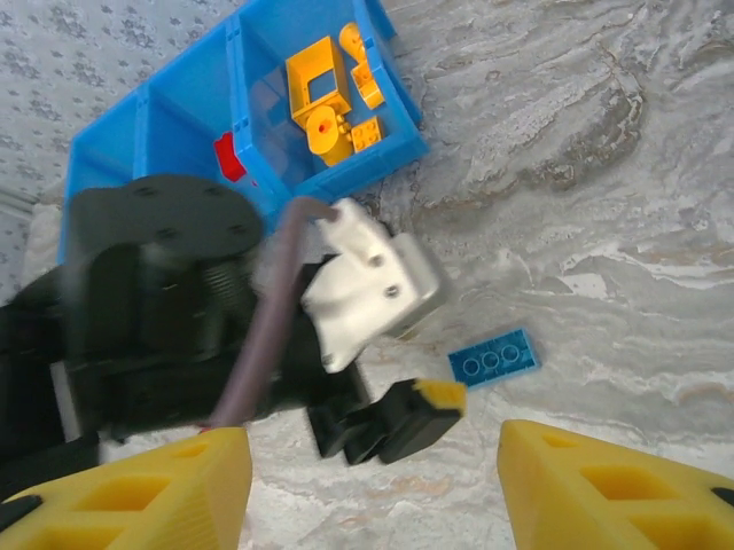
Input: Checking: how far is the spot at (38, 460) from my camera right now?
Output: 159 millimetres
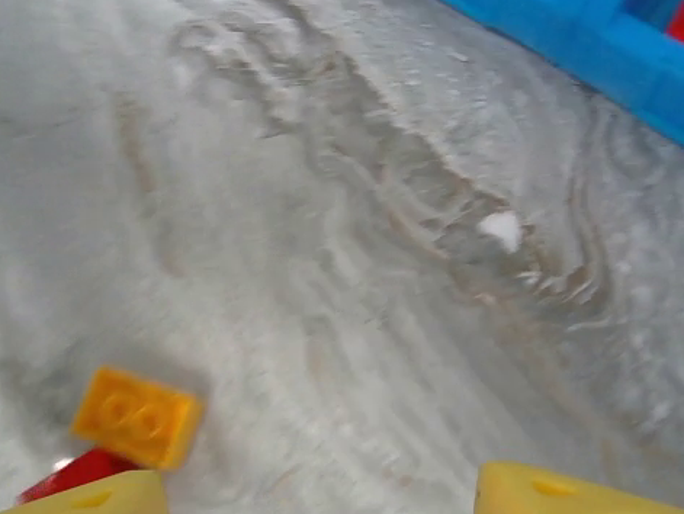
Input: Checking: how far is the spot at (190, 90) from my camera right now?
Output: 325 millimetres
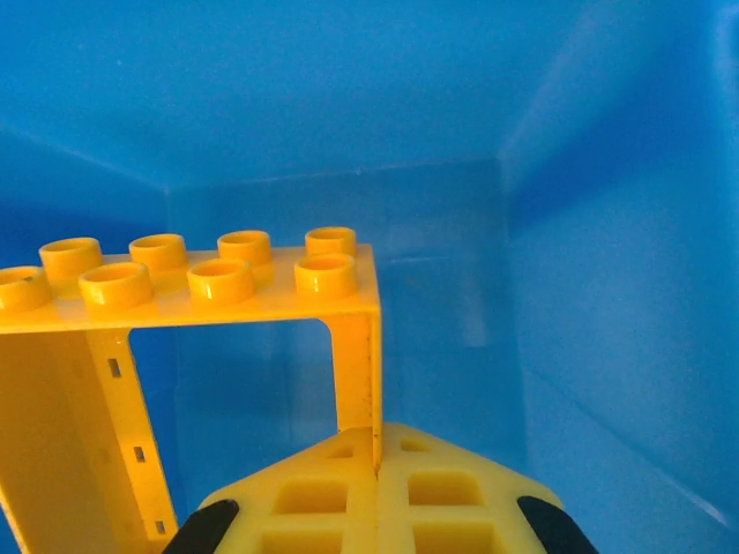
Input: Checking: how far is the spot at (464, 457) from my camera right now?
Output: 75 millimetres
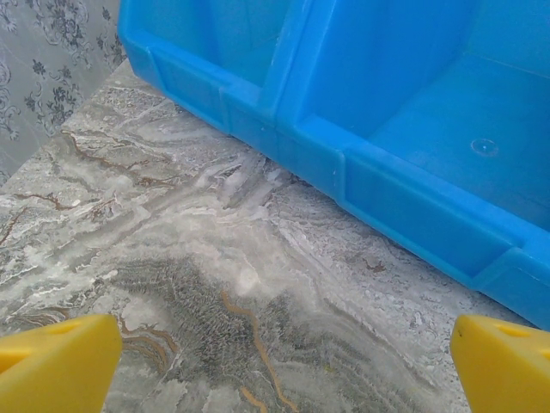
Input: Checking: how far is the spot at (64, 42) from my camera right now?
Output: 321 millimetres
